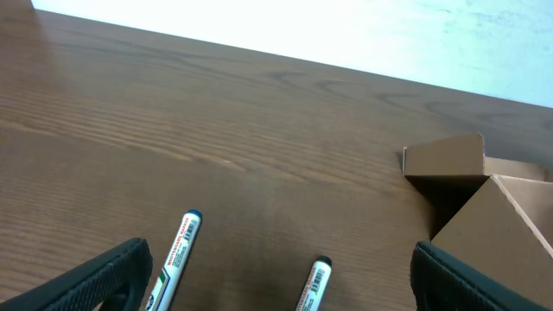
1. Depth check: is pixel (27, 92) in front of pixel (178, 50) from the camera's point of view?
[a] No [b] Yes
[b]
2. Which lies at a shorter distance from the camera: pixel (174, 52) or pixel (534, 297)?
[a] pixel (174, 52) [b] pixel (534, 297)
[b]
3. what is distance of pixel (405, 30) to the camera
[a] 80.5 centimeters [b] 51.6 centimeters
[b]
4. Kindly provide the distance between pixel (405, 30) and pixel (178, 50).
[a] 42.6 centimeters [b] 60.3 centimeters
[a]
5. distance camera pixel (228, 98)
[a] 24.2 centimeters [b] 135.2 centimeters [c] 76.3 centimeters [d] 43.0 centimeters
[d]
